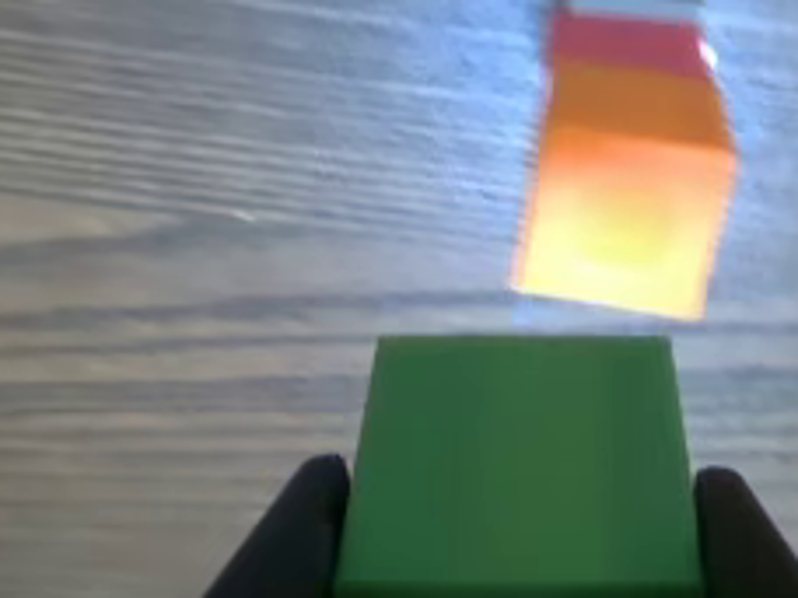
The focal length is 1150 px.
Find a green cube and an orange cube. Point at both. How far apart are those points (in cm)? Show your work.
Green cube: at (519, 568), depth: about 8.1 cm
Orange cube: at (635, 141), depth: about 15.7 cm
Difference across the image: about 3.5 cm
Depth difference = 15.7 - 8.1 = 7.6 cm
Distance = sqrt(difference across the image^2 + depth difference^2) = sqrt(3.5^2 + 7.6^2) = 8.4 cm
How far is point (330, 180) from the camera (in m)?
0.24
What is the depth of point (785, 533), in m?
0.28
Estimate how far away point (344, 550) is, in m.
0.08
